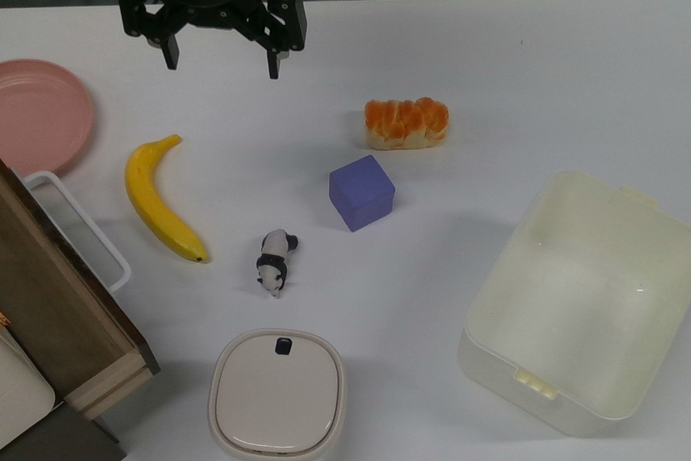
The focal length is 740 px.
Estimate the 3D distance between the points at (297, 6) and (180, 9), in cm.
9.5
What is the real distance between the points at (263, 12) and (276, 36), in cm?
2.1
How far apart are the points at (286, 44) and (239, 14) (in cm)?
5.2
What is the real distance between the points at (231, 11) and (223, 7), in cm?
0.7
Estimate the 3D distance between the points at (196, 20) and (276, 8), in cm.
7.0
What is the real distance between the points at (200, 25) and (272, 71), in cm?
7.7
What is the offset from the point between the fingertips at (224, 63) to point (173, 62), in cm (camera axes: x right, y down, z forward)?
-4.4, 0.2, -1.1
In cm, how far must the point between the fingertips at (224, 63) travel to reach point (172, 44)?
4.8
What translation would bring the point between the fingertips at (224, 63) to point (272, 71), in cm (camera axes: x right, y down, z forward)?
4.5, 1.1, -1.5
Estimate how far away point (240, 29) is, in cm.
61.0
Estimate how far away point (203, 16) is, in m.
0.607
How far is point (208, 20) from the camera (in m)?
0.612
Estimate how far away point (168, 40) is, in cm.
65.0
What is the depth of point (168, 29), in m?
0.618
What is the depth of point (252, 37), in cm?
61.9
